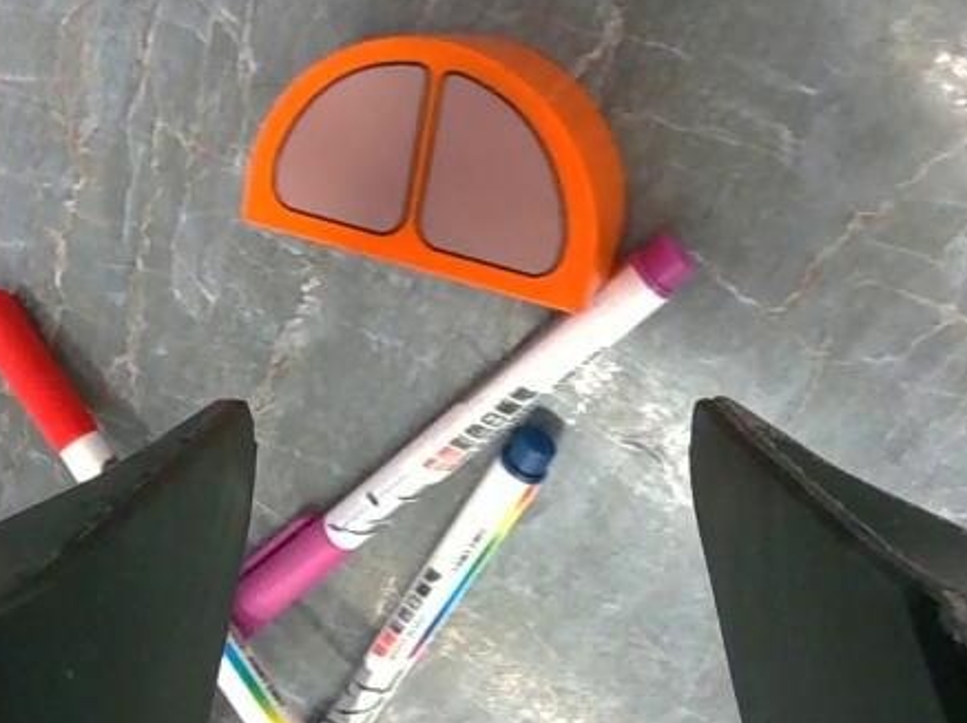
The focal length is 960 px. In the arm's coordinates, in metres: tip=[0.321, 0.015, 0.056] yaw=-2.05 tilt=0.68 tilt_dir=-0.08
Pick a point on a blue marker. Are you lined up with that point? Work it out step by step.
Blue marker: at (434, 598)
Spot straight below the gripper: (536, 349)
Gap right in the picture ≈ -0.022 m
Gap up in the picture ≈ -0.059 m
Picture right, in the arm's axes = (cos(yaw), sin(yaw)) = (cos(-2.05), sin(-2.05)) = (-0.461, -0.887)
Picture up, in the arm's axes = (-sin(yaw), cos(yaw)) = (0.887, -0.461)
Move = gap right * picture right + gap up * picture up = -0.022 * (-0.461, -0.887) + (-0.059) * (0.887, -0.461) = (-0.042, 0.047) m
Goal = tip + move = (0.321, 0.015) + (-0.042, 0.047) = (0.279, 0.062) m
Distance to move = sqrt((-0.042)^2 + 0.047^2) = 0.063 m
Lined up (within 0.02 m)? 0.063 >= 0.02, so no
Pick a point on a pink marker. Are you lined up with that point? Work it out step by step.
Pink marker: at (481, 421)
Spot straight below the gripper: (536, 349)
Gap right in the picture ≈ -0.011 m
Gap up in the picture ≈ -0.016 m
Picture right, in the arm's axes = (cos(yaw), sin(yaw)) = (cos(-2.05), sin(-2.05)) = (-0.461, -0.887)
Picture up, in the arm's axes = (-sin(yaw), cos(yaw)) = (0.887, -0.461)
Move = gap right * picture right + gap up * picture up = -0.011 * (-0.461, -0.887) + (-0.016) * (0.887, -0.461) = (-0.009, 0.017) m
Goal = tip + move = (0.321, 0.015) + (-0.009, 0.017) = (0.312, 0.032) m
Distance to move = sqrt((-0.009)^2 + 0.017^2) = 0.019 m
Lined up (within 0.02 m)? 0.019 < 0.02, so yes
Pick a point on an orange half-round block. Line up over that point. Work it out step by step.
Orange half-round block: at (434, 169)
Spot straight below the gripper: (536, 349)
Gap right in the picture ≈ -0.011 m
Gap up in the picture ≈ 0.037 m
Picture right, in the arm's axes = (cos(yaw), sin(yaw)) = (cos(-2.05), sin(-2.05)) = (-0.461, -0.887)
Picture up, in the arm's axes = (-sin(yaw), cos(yaw)) = (0.887, -0.461)
Move = gap right * picture right + gap up * picture up = -0.011 * (-0.461, -0.887) + 0.037 * (0.887, -0.461) = (0.038, -0.007) m
Goal = tip + move = (0.321, 0.015) + (0.038, -0.007) = (0.359, 0.008) m
Distance to move = sqrt(0.038^2 + (-0.007)^2) = 0.039 m
Lined up before moving (within 0.02 m)? 0.039 >= 0.02, so no
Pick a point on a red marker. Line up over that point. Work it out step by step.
Red marker: at (36, 374)
Spot straight below the gripper: (536, 349)
Gap right in the picture ≈ -0.120 m
Gap up in the picture ≈ -0.016 m
Picture right, in the arm's axes = (cos(yaw), sin(yaw)) = (cos(-2.05), sin(-2.05)) = (-0.461, -0.887)
Picture up, in the arm's axes = (-sin(yaw), cos(yaw)) = (0.887, -0.461)
Move = gap right * picture right + gap up * picture up = -0.120 * (-0.461, -0.887) + (-0.016) * (0.887, -0.461) = (0.041, 0.114) m
Goal = tip + move = (0.321, 0.015) + (0.041, 0.114) = (0.362, 0.129) m
Distance to move = sqrt(0.041^2 + 0.114^2) = 0.121 m
Lined up before moving (within 0.02 m)? 0.121 >= 0.02, so no
